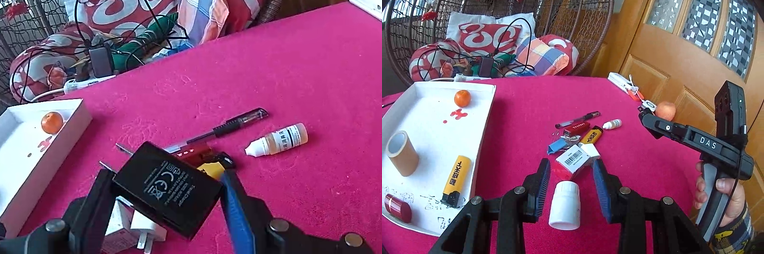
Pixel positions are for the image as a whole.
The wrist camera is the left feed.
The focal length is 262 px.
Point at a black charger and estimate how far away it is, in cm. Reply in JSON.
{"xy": [168, 196], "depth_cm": 10.6}
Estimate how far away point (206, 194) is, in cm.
10.6
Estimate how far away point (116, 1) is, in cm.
84.1
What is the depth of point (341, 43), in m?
0.324
